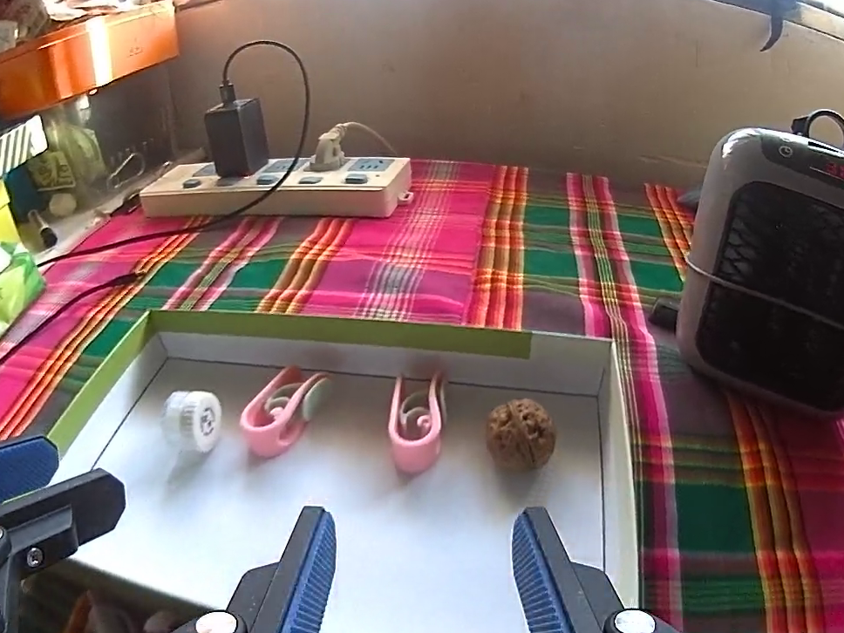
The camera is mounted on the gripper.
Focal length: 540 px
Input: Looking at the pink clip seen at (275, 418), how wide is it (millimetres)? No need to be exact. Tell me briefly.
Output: Maybe 26 millimeters.
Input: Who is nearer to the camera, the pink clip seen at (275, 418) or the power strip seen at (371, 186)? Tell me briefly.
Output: The closer one is the pink clip.
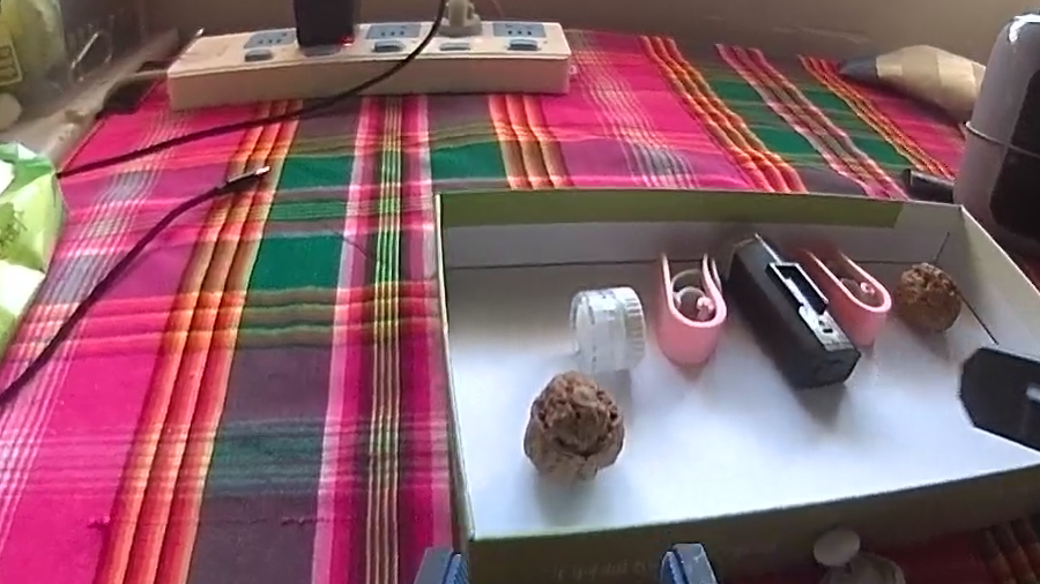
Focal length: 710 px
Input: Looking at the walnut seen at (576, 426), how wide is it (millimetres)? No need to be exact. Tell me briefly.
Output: Maybe 26 millimeters.
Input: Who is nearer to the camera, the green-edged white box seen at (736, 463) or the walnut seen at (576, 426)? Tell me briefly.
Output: The closer one is the walnut.
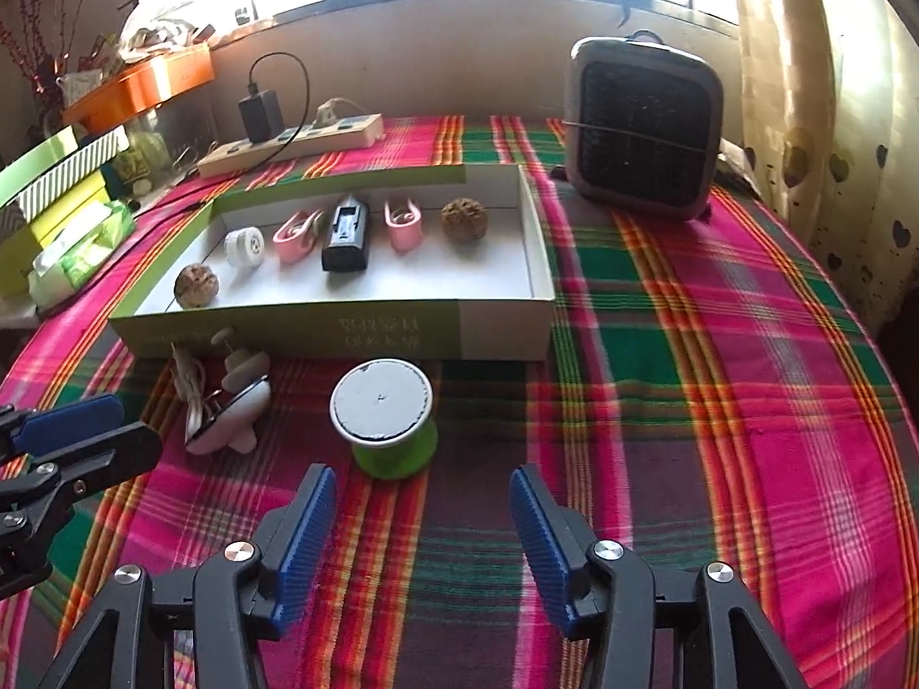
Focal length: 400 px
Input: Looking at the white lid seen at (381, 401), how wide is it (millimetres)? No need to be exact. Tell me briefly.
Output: Maybe 34 millimeters.
